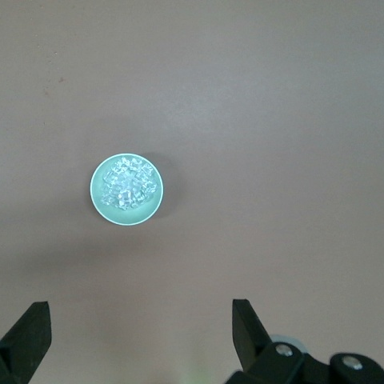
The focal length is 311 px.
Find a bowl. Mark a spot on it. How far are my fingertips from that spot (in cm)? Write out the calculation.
Where the fingertips would meet: at (141, 305), depth ≈ 16.4 cm
Bowl: at (102, 201), depth ≈ 59.2 cm
Ahead = object depth - fingertip depth = 59.2 - 16.4 = 42.8 cm
Right of the fingertips ≈ -10.3 cm
Down from the fingertips ≈ -4.5 cm
Distance = sqrt(ahead^2 + right^2 + down^2) = sqrt(42.8^2 + (-10.3)^2 + (-4.5)^2) = 44.3 cm
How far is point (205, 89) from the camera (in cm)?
59.5
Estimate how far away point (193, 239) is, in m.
0.64
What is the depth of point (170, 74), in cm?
59.0
